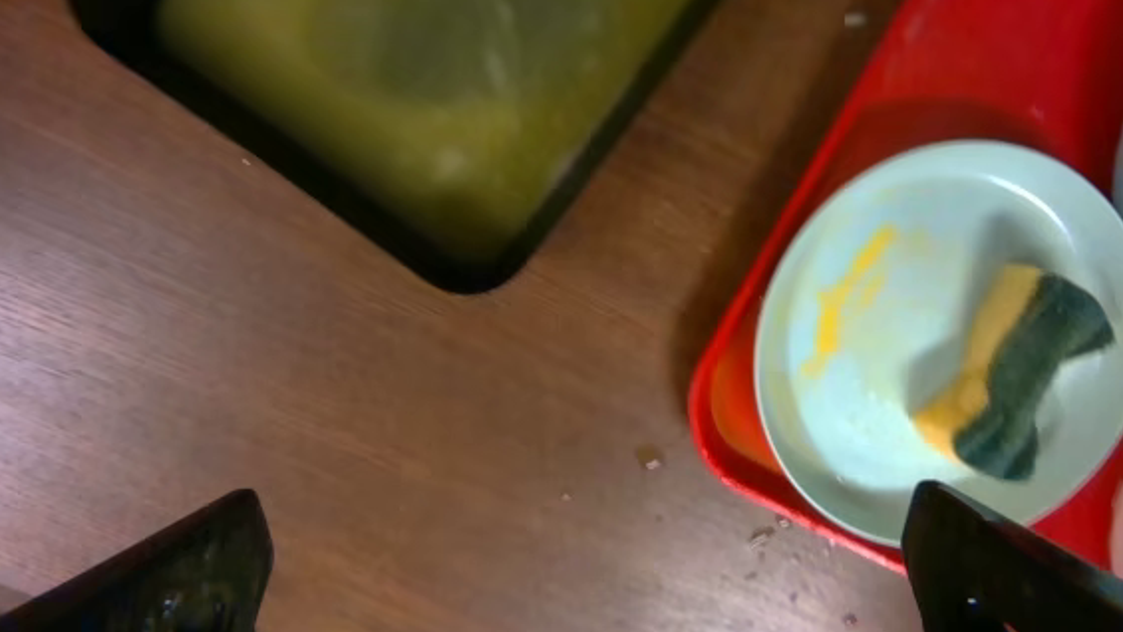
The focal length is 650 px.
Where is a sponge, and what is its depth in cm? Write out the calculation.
Pixel: (1038, 324)
Endpoints: (964, 462), (1070, 282)
Apparent size = sqrt((1070 - 964)**2 + (462 - 282)**2) = 209 px
Physical size ~ 9.1 cm
Distance = focal length * physical size / apparent size = 650 * 9.1 / 209 = 28.3 cm
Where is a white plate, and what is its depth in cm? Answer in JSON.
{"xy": [980, 203], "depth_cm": 29.8}
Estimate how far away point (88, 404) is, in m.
0.279
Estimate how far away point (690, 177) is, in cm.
28.8
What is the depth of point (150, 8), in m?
0.254
